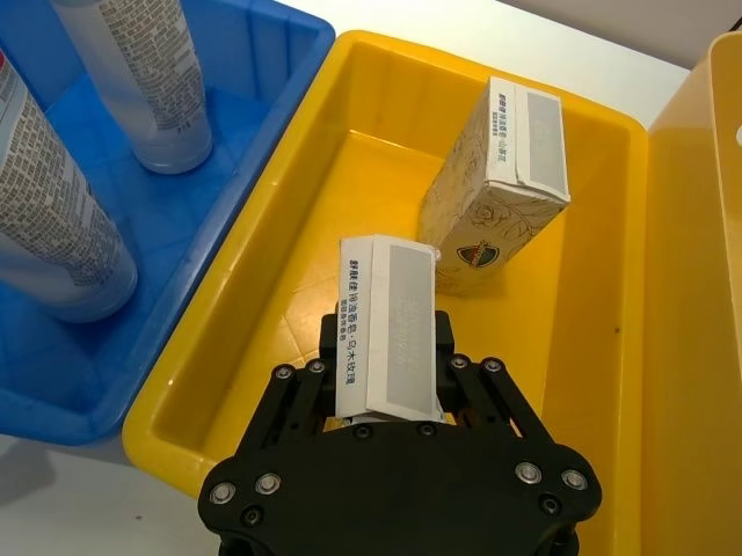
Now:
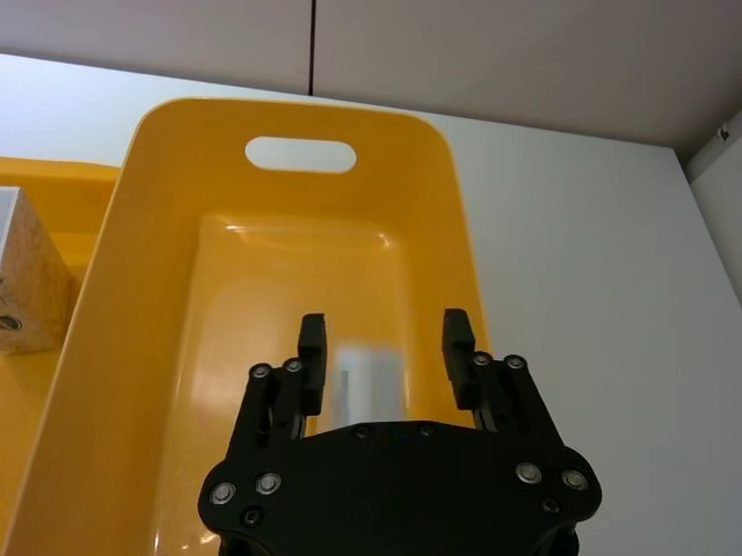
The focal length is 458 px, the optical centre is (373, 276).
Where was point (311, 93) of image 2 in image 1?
hidden
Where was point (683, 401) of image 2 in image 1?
out of view
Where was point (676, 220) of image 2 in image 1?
out of view
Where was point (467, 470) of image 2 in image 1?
on the gripper
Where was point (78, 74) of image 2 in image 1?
out of view
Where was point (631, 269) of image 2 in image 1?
out of view
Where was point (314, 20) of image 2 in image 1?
out of view
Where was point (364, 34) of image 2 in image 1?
out of view
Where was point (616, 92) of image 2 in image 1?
out of view
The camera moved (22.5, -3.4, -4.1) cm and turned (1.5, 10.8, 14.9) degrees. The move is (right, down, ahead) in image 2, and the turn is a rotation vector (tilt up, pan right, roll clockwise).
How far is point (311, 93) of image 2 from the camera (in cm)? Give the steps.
In image 1: hidden, so can't triangulate
Depth: about 49.4 cm
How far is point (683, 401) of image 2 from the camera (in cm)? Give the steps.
In image 1: out of view, so can't triangulate
Depth: about 39.0 cm
